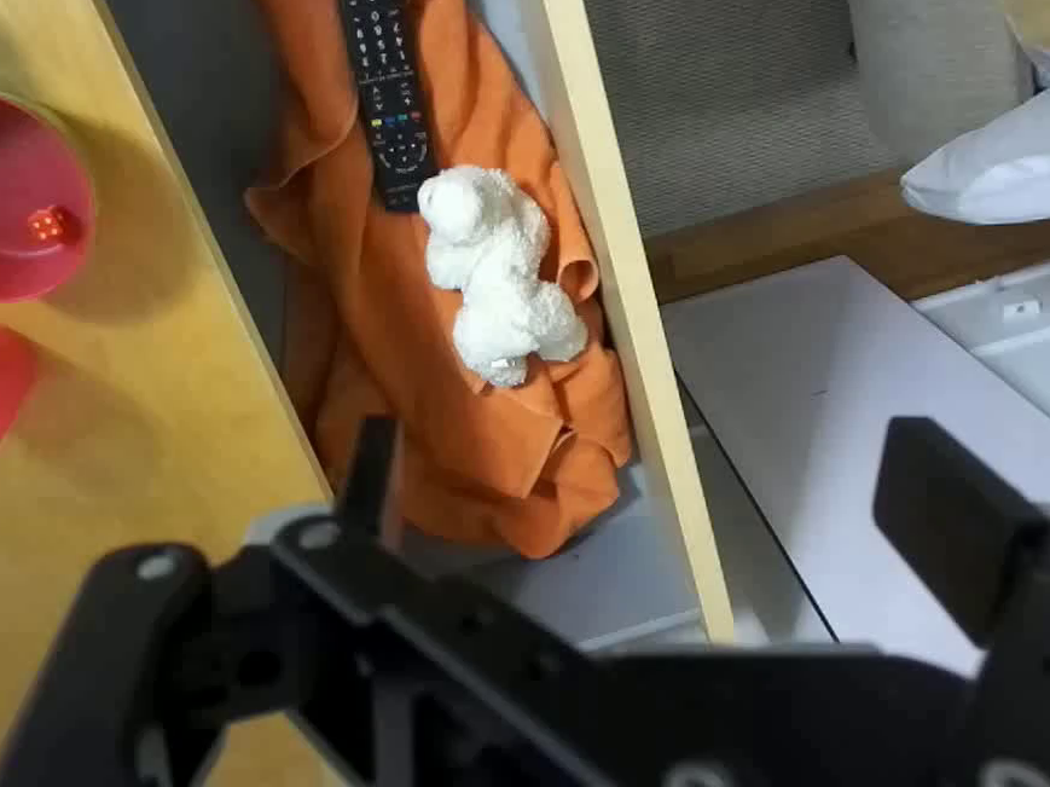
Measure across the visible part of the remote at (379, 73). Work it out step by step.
Actual size ≈ 5.0 cm
Opposite edges: (355, 78), (416, 66)
Size in the image = √((416 - 355)² + (78 - 66)²) = 62 px
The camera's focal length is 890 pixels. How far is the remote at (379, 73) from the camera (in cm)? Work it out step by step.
Distance = focal length × actual size / size in the image = 890 × 5.0 / 62 = 71.8 cm
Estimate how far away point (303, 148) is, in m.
0.703
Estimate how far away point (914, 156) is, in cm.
104.5
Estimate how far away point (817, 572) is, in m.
0.876
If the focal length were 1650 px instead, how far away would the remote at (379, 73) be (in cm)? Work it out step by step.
Distance = focal length × actual size / size in the image = 1650 × 5.0 / 62 = 133.1 cm
